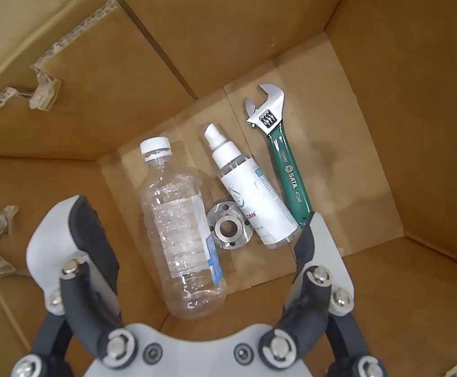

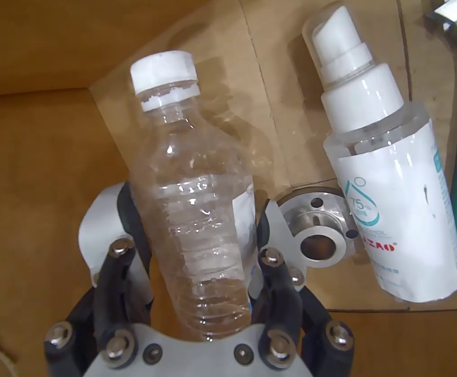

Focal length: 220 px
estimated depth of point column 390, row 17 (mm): 96
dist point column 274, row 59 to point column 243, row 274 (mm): 112
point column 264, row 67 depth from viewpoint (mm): 117
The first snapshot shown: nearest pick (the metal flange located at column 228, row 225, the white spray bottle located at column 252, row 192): white spray bottle
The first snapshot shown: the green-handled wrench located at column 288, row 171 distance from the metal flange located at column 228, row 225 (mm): 86
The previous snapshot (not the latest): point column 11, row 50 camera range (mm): 95
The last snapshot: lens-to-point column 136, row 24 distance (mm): 106
